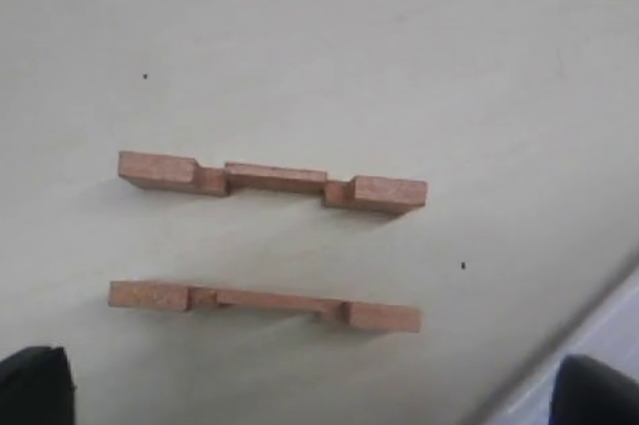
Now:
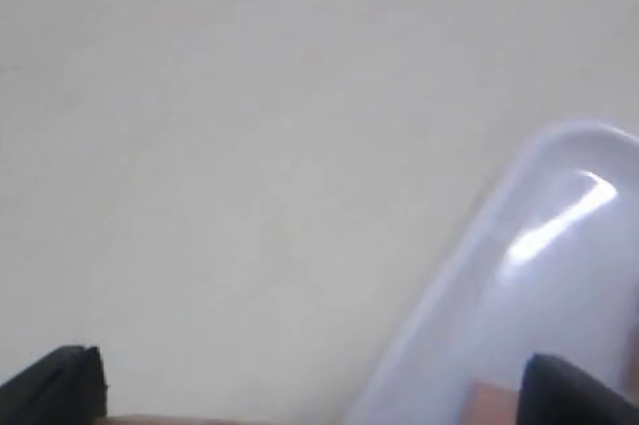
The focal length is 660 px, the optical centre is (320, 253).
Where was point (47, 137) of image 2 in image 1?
out of view
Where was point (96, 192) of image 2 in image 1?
out of view
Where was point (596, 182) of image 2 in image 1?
out of view
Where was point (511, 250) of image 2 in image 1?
out of view
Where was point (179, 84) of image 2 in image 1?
out of view
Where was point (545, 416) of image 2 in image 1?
on the gripper
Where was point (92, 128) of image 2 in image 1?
out of view
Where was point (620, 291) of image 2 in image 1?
out of view
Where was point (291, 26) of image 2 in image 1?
out of view
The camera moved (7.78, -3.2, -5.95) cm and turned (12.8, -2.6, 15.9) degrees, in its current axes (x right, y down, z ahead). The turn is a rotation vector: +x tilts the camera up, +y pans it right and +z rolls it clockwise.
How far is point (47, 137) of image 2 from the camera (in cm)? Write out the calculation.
In image 1: out of view, so can't triangulate
Depth ≈ 27.7 cm
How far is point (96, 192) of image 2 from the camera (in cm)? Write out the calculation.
In image 1: out of view, so can't triangulate
Depth ≈ 26.7 cm
